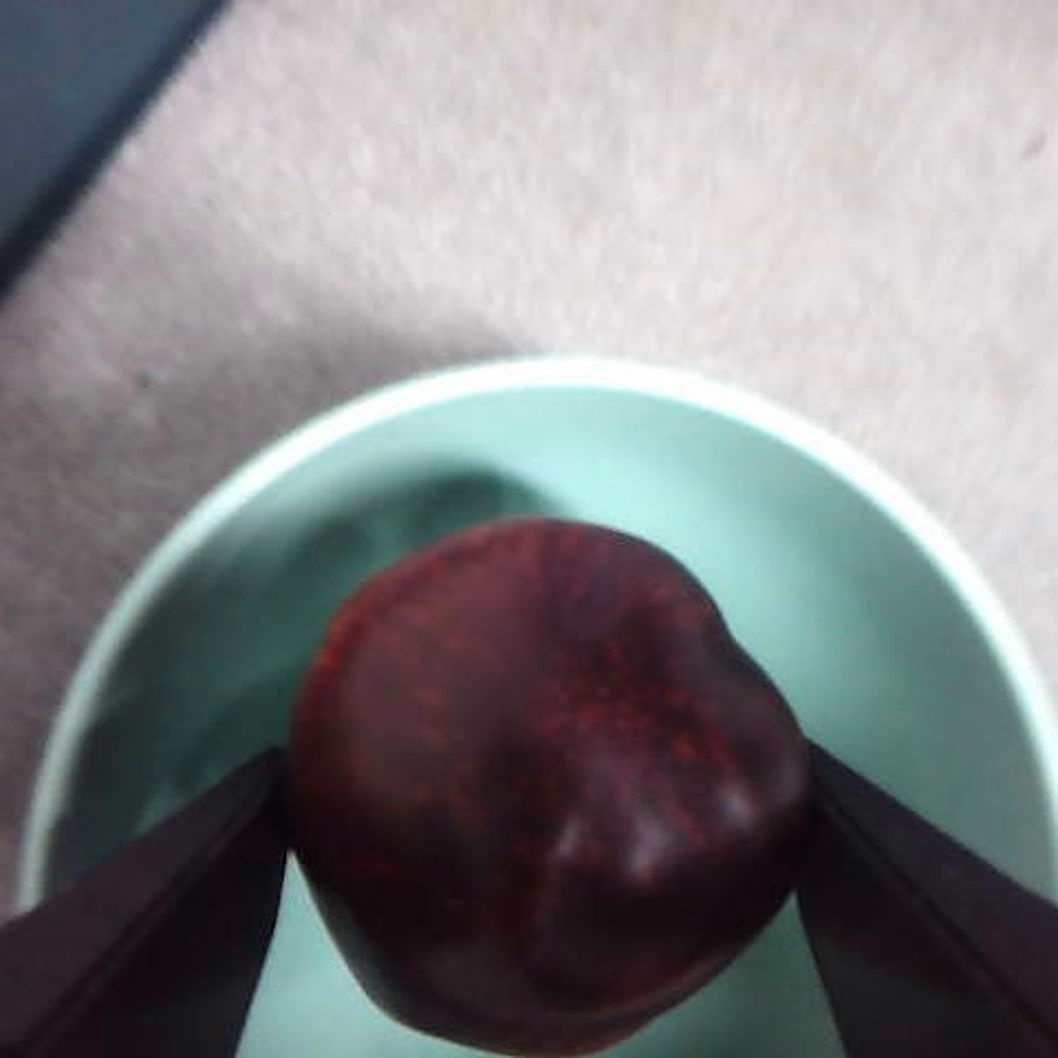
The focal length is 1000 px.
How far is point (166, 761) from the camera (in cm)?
13.5
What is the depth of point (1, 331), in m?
0.172
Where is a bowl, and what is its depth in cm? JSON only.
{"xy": [893, 651], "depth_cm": 13.7}
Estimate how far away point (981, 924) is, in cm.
8.0
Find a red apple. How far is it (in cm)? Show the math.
Location: (552, 772)
Edges: (390, 568), (677, 999)
Apparent size = sqrt((677 - 390)**2 + (999 - 568)**2) = 518 px
Real size ~ 5.3 cm
Distance = focal length * real size / apparent size = 1000 * 5.3 / 518 = 10.2 cm
